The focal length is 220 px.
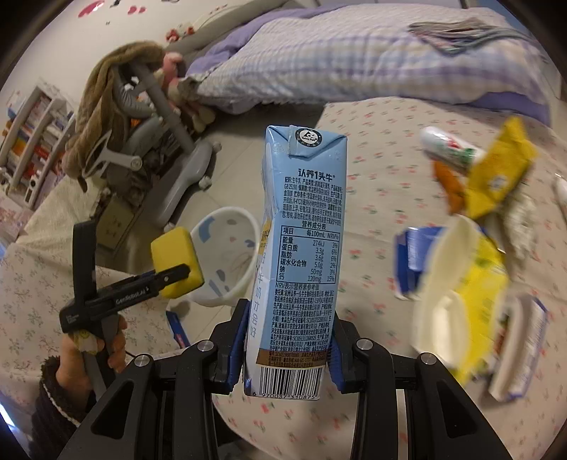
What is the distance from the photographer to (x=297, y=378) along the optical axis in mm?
77

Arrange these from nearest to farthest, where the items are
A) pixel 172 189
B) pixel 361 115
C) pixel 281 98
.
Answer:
pixel 361 115 < pixel 281 98 < pixel 172 189

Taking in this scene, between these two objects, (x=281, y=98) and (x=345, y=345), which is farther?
(x=281, y=98)

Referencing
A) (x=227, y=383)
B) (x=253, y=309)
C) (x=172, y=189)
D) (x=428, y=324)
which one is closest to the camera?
(x=227, y=383)

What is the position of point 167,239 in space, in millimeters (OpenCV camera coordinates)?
(-165, -15, 276)

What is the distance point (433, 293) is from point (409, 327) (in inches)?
2.94

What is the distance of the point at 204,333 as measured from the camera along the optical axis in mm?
696

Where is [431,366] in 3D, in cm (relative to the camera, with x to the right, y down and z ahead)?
(5.2, 4.2, 5.7)

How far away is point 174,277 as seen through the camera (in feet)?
0.768

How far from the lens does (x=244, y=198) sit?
882 mm

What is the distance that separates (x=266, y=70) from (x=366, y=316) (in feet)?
2.618

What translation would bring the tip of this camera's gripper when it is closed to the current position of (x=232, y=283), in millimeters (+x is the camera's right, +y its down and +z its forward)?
(-132, 49, 401)

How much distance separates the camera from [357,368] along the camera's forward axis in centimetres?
6.7

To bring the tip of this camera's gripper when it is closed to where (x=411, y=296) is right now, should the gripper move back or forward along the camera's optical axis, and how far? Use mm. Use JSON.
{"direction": "forward", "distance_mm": 60}

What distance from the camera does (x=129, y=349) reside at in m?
0.453

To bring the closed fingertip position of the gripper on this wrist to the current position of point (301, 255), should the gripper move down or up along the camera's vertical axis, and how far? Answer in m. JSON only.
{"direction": "up", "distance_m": 0.034}

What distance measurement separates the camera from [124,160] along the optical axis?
0.702 meters

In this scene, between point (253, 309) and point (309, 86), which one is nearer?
point (253, 309)

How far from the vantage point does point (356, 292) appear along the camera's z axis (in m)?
0.220

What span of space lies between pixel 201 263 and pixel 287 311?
0.407 metres

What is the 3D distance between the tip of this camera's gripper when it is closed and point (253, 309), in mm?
50

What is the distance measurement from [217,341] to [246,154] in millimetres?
1096

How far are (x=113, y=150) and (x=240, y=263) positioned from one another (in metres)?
0.813

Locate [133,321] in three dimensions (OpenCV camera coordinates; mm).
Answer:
(-486, 229, 549)

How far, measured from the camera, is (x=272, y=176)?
0.077 m

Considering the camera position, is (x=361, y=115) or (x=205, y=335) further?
(x=205, y=335)

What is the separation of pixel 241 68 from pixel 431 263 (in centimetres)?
97.5
